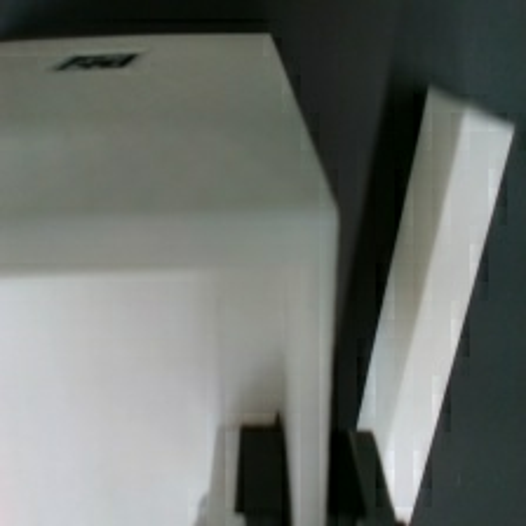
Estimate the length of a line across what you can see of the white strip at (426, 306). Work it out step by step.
Physical size: about 3.5 cm
Edge pixels: (385, 298), (463, 315)
Apparent size = sqrt((463 - 385)^2 + (315 - 298)^2) = 80 px
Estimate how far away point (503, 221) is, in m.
0.18
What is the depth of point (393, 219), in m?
0.18
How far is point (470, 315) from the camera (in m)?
0.19
